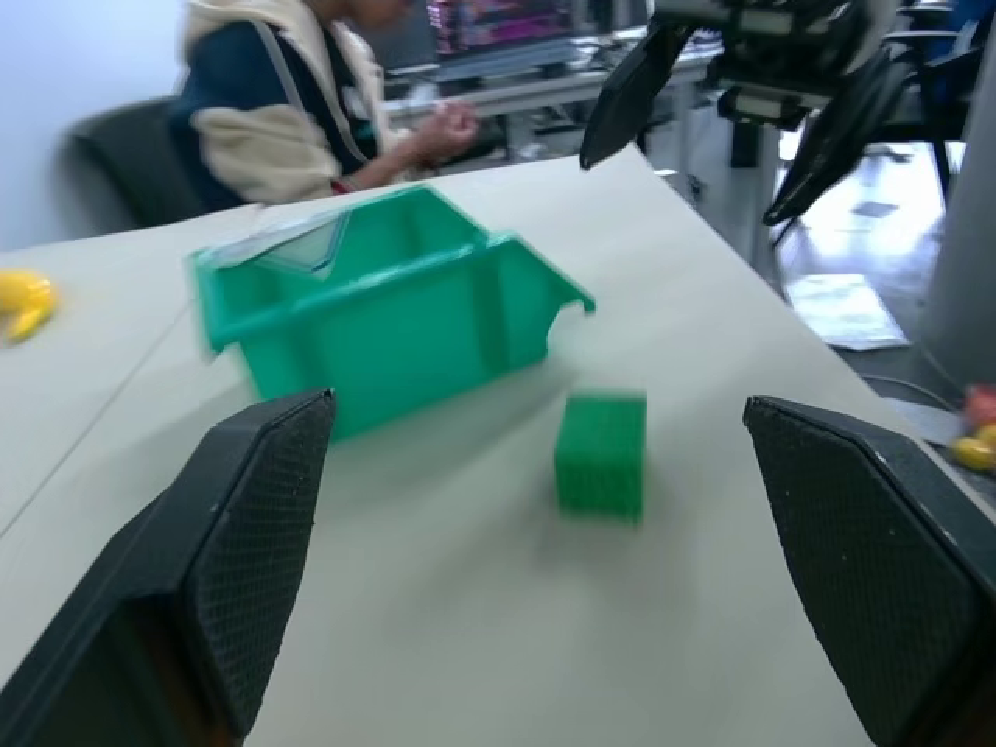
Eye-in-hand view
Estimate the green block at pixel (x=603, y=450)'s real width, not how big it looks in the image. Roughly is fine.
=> 3 cm
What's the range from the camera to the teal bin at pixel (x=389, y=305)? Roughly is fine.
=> 27 cm
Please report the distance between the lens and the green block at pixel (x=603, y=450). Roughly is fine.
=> 22 cm
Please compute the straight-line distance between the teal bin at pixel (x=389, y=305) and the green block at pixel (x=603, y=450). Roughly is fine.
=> 11 cm
